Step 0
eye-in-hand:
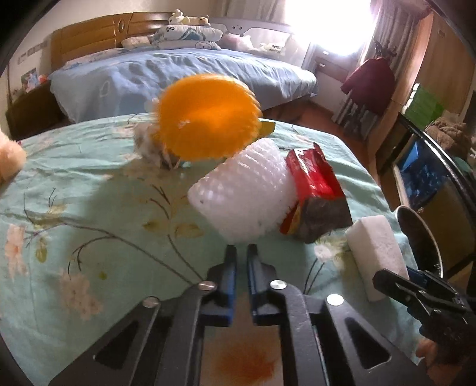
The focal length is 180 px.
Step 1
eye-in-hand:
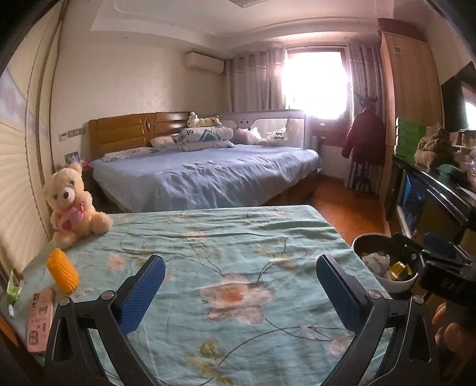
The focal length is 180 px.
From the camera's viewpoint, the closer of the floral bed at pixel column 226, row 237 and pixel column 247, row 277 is pixel column 247, row 277.
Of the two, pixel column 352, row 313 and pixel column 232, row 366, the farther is pixel column 232, row 366.
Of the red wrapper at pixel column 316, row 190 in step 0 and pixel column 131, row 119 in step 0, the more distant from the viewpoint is pixel column 131, row 119 in step 0.
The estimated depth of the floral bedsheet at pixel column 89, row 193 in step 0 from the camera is 161 mm.
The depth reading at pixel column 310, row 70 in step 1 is 2254 mm.
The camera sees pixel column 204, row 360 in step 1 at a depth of 190 mm.
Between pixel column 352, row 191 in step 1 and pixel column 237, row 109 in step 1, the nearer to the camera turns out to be pixel column 352, row 191 in step 1.
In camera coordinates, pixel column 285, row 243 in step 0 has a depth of 164 mm.
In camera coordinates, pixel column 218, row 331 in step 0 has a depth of 107 mm.
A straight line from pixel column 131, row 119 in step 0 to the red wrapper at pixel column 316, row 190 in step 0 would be 319 mm long.
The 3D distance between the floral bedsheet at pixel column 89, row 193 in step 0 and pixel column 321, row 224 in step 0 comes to 235 mm.
